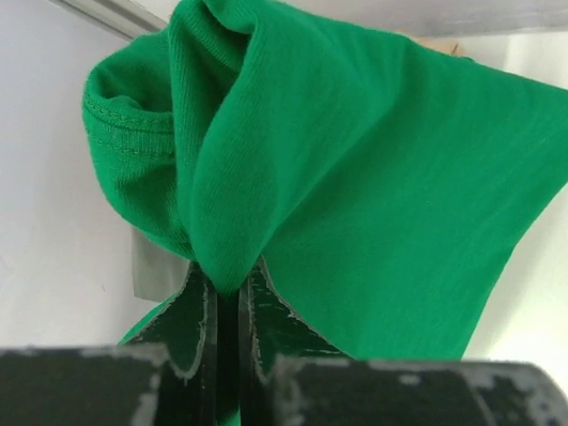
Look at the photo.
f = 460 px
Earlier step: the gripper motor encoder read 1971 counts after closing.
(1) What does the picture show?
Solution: A dark gripper holds a bunched piece of green cloth in front of pale surfaces.
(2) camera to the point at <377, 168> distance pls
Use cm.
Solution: approximately 18.4 cm
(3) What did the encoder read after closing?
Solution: 1971 counts
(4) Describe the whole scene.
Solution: A dark gripper at the bottom of the view is pinching a piece of bright green fabric. The cloth is bunched and folded on the left and spreads out flatter to the right. Behind it are pale white and grey surfaces, with a small bit of tan showing near the top.
